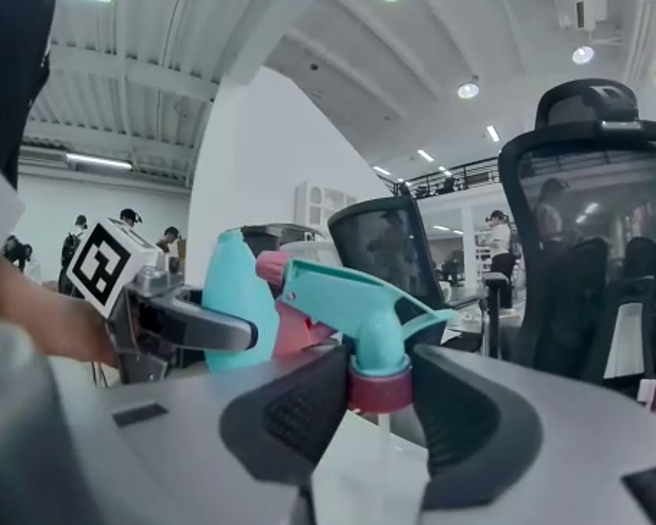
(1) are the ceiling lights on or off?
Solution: The ceiling lights are on.
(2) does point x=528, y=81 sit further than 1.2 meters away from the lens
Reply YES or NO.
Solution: YES
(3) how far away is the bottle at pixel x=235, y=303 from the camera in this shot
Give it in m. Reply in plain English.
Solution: In camera coordinates, the bottle at pixel x=235, y=303 has a depth of 0.19 meters.
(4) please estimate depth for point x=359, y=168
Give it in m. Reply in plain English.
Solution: Seen from the camera, point x=359, y=168 lies at a depth of 3.67 meters.
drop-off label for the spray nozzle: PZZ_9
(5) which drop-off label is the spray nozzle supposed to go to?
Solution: The spray nozzle goes to PZZ_9.
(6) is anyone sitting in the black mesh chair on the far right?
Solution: No, it's empty.
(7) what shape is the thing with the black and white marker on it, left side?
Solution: Cube
